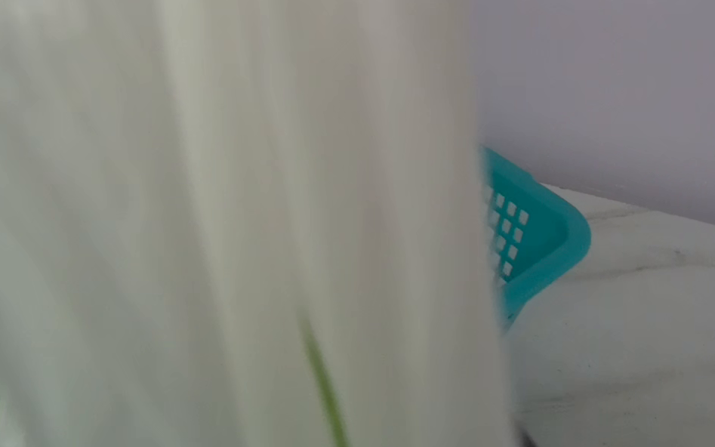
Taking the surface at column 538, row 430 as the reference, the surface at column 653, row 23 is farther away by 6.3 centimeters.
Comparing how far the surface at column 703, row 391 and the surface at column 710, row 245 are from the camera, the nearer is the surface at column 703, row 391.
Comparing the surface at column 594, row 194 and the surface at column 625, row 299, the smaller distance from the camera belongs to the surface at column 625, row 299.
